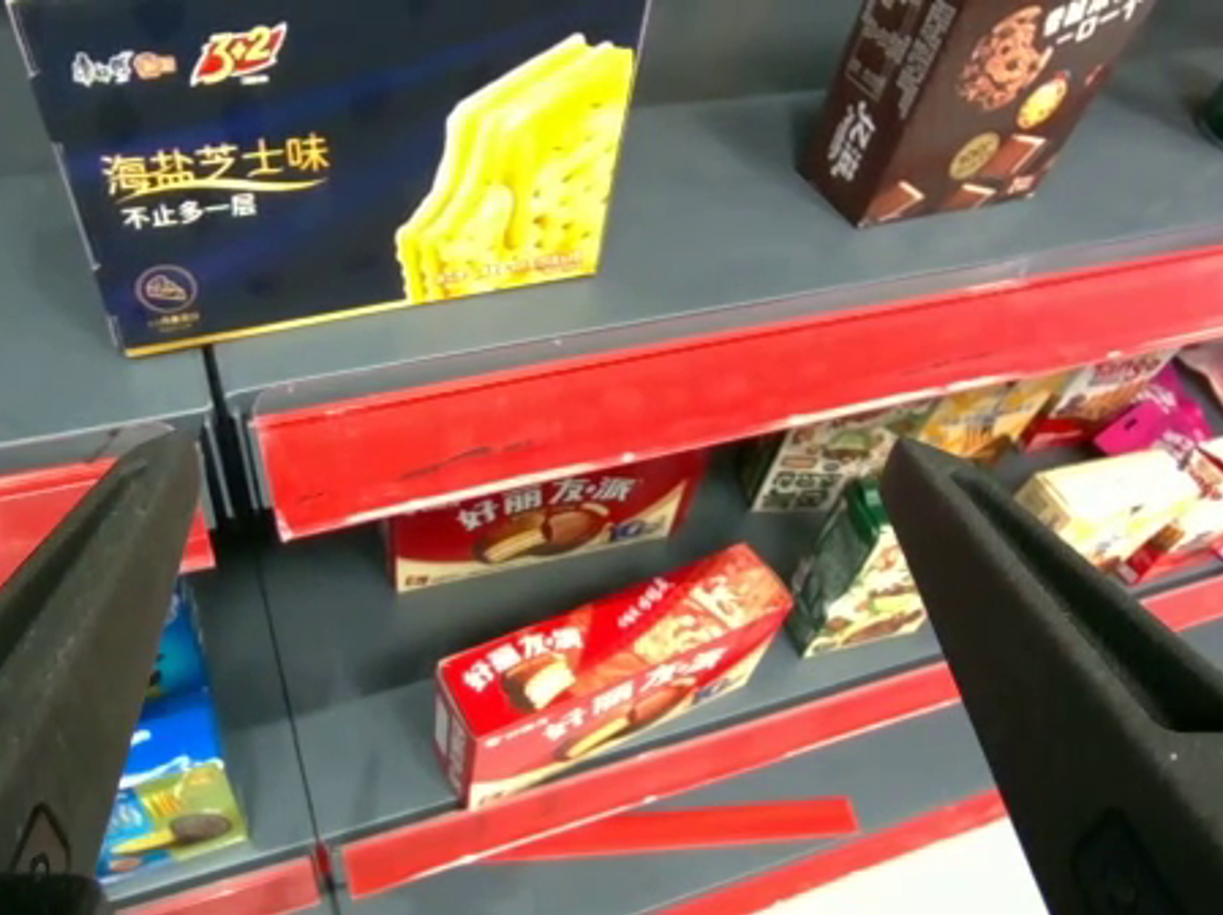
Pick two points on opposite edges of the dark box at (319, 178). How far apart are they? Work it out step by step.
Real size: about 16.5 cm
Edges: (64, 178), (614, 178)
Size in pixels = 614 - 64 = 550 px
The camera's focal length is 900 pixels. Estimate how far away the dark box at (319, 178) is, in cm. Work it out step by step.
Depth = focal length * real size / size in pixels = 900 * 16.5 / 550 = 27.0 cm
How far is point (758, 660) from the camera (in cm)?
67.3
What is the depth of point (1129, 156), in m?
0.39
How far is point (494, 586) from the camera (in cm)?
73.0
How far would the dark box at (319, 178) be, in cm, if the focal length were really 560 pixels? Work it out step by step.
Depth = focal length * real size / size in pixels = 560 * 16.5 / 550 = 16.8 cm
